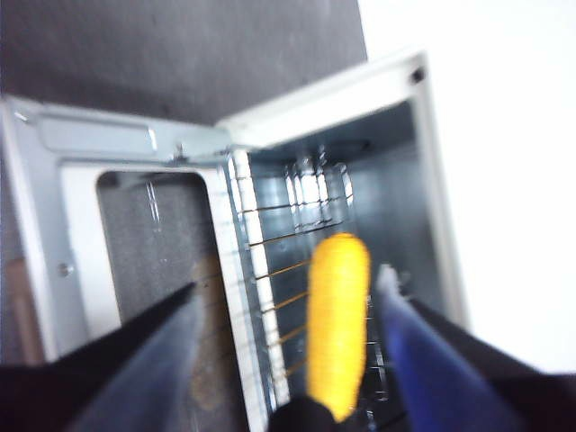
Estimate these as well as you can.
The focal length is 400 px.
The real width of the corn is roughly 2 inches.
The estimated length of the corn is 5 inches.
